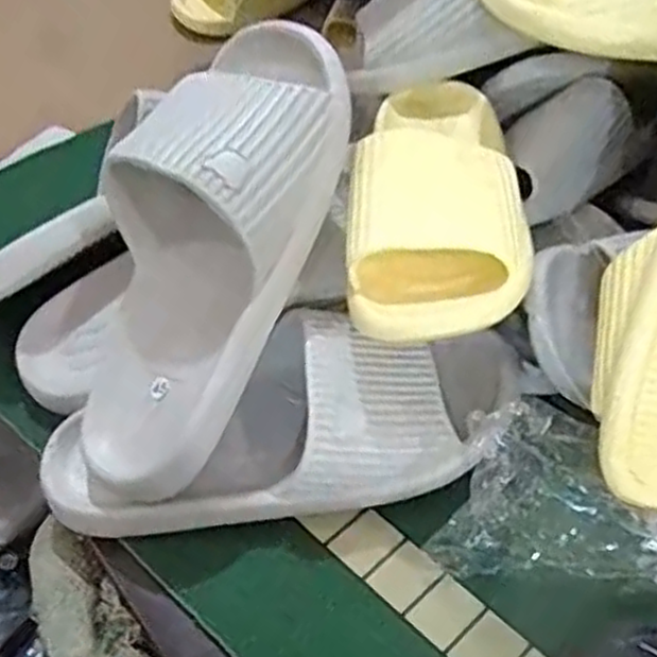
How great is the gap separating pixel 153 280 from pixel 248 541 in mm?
163

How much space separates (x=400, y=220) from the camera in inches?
18.48

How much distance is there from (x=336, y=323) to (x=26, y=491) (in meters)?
0.259

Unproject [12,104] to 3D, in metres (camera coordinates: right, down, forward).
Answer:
(-0.368, -0.252, 1.000)

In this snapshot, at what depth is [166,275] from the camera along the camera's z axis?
48.4 centimetres

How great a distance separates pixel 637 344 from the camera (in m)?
0.426

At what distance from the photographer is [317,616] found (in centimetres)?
42.7

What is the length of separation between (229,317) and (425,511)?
15.9cm

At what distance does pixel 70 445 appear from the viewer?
1.558 feet

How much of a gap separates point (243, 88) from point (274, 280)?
11.2 cm

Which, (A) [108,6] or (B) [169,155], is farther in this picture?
(A) [108,6]

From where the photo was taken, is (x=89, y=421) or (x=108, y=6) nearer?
(x=89, y=421)

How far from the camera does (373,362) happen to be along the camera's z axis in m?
0.482

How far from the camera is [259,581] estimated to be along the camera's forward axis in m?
0.443

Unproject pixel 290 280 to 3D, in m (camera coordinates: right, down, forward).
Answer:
(-0.021, -0.024, 0.457)

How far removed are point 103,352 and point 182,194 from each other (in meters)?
0.105

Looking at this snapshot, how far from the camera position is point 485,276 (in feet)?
1.493

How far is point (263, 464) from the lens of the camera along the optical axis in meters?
0.489

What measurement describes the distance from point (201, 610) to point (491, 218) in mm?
272

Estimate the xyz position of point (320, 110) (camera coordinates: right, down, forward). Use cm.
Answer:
(-0.5, -11.5, 47.4)
